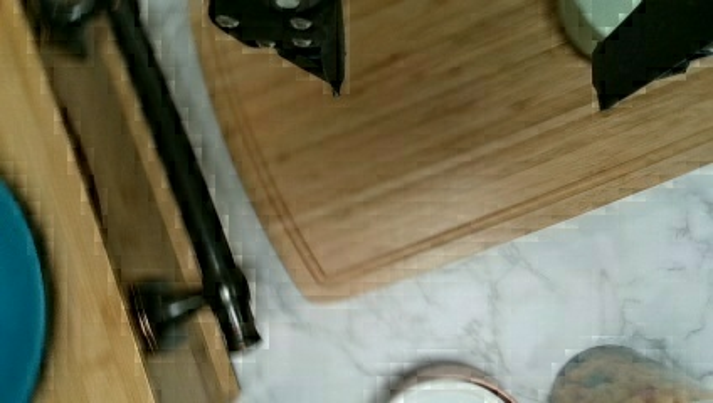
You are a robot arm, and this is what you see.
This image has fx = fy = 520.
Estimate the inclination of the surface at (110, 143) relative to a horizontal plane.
~90°
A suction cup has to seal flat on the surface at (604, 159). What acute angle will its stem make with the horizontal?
~90°
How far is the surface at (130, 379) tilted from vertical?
~89°
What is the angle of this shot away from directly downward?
~4°
